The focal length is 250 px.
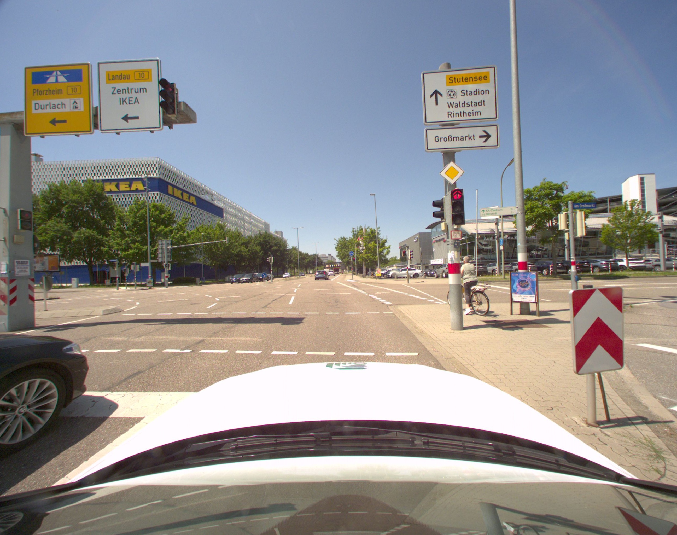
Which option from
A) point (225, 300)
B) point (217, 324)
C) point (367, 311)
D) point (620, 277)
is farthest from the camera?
point (620, 277)

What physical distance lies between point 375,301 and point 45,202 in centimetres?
6275

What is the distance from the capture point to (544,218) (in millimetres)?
18835

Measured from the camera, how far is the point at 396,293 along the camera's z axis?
14.0 m

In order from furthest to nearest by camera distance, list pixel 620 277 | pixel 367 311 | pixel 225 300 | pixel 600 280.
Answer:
1. pixel 620 277
2. pixel 600 280
3. pixel 225 300
4. pixel 367 311

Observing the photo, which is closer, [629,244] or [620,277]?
[620,277]

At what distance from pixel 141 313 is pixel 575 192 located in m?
28.2

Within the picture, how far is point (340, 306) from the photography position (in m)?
9.99

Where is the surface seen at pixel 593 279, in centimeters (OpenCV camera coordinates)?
(1812, 98, 1837)

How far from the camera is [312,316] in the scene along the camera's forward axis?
311 inches

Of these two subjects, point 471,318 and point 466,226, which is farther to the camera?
point 466,226

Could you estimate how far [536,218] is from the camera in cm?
1928

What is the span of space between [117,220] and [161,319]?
160ft

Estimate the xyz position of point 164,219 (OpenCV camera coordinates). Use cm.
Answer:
(-3277, -842, 4632)

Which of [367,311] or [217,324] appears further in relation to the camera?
[367,311]

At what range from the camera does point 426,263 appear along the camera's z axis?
240ft

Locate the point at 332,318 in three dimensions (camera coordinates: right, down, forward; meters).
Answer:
(-0.32, 1.60, 7.84)

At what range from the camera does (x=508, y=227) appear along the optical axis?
136ft

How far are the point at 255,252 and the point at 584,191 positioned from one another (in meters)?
63.9

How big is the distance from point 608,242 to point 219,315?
34.9 m

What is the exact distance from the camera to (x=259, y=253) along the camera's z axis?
2788 inches

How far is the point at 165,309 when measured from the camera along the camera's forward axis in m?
10.3

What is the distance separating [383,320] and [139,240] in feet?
162
